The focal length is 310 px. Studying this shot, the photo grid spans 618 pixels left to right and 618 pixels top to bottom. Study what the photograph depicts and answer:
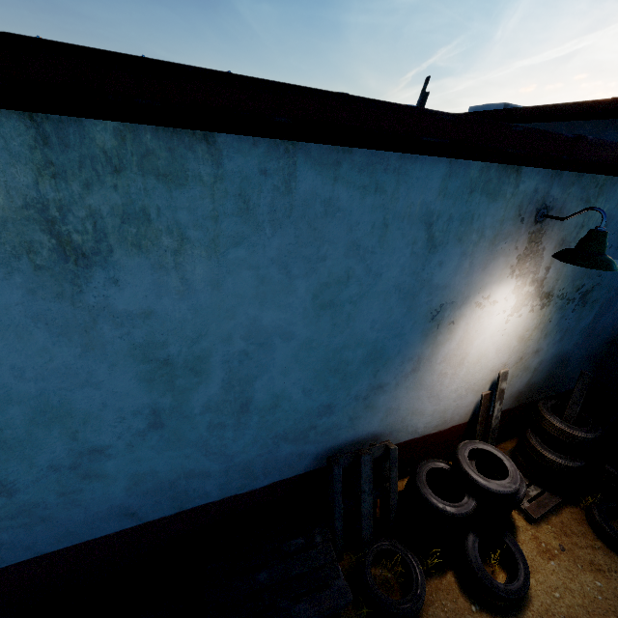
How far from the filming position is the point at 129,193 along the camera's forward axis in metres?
1.66

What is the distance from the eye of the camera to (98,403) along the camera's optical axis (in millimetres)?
2121

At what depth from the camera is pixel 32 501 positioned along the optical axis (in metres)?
2.27

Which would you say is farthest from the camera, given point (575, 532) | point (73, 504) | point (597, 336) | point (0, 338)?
point (597, 336)

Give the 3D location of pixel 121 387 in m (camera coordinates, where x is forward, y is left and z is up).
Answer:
(2.13, 1.30, -0.54)

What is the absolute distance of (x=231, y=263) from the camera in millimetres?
2033

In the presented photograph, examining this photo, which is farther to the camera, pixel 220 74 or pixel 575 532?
pixel 575 532

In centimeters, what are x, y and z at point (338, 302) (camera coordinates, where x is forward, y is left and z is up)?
(251, -24, 5)

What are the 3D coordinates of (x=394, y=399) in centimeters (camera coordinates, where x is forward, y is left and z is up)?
(339, -94, -99)

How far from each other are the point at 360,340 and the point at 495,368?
225 centimetres

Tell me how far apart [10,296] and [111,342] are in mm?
542

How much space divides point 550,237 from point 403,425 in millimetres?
2573

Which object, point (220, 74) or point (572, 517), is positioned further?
point (572, 517)

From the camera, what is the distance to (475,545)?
3334 mm

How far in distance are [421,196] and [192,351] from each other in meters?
2.06

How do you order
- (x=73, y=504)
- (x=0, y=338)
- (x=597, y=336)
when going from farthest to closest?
(x=597, y=336) > (x=73, y=504) > (x=0, y=338)

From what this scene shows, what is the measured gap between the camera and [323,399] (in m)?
2.96

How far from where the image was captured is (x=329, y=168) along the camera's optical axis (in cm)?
200

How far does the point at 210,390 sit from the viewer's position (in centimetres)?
243

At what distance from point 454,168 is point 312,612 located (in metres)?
3.83

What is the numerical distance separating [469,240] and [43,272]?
309cm

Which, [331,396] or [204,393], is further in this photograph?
[331,396]

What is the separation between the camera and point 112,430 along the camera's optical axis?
88.8 inches
